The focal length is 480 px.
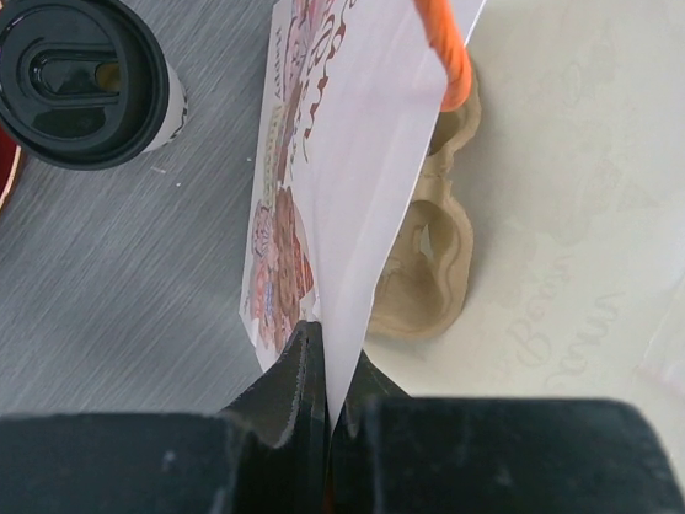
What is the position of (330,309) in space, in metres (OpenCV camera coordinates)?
(-0.003, 0.013, 0.116)

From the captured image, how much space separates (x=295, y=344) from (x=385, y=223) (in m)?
0.037

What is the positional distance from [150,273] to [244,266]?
0.075 m

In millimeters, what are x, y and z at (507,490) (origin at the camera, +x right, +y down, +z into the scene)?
(11, 15, 31)

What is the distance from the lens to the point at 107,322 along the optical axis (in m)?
0.374

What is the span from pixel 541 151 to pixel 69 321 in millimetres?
386

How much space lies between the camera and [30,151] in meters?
0.240

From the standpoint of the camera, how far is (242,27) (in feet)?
1.120

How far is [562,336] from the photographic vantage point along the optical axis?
1.263 ft

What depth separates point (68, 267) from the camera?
0.364 metres

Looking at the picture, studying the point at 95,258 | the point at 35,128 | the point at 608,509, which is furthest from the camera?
the point at 95,258

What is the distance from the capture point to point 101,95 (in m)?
0.231

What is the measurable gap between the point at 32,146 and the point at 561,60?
0.345 metres

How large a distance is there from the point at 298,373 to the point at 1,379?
0.390m

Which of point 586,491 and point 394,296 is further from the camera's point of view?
point 394,296

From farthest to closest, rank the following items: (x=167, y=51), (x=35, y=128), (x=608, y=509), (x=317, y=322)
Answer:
1. (x=167, y=51)
2. (x=35, y=128)
3. (x=317, y=322)
4. (x=608, y=509)

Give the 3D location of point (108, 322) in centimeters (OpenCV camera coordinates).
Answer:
(-18.4, 5.2, 37.4)

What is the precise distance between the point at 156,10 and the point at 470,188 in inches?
10.12

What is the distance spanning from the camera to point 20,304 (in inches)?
14.45

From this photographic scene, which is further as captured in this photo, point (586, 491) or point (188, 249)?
point (188, 249)

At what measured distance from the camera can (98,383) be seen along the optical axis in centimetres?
38.3

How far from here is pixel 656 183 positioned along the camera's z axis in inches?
14.38

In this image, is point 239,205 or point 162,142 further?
point 239,205
